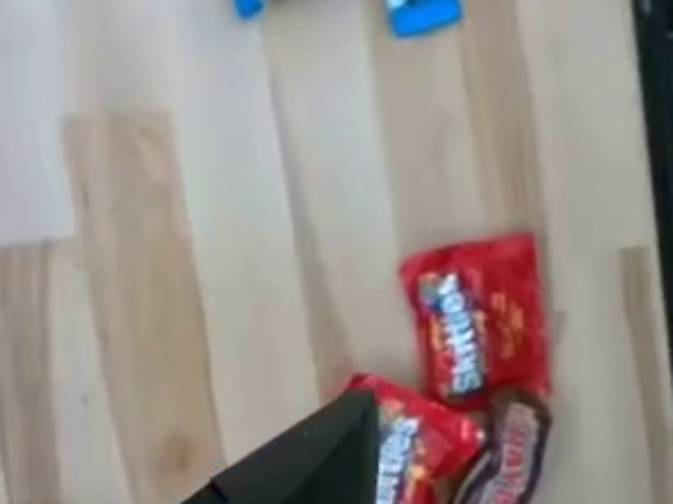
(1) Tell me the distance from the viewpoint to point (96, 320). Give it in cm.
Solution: around 33.1 centimeters
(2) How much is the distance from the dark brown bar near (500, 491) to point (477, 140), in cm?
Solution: around 16.7 centimeters
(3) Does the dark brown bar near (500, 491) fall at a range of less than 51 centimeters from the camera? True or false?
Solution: true
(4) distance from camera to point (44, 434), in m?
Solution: around 0.328 meters
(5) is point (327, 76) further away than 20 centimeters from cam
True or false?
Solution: true
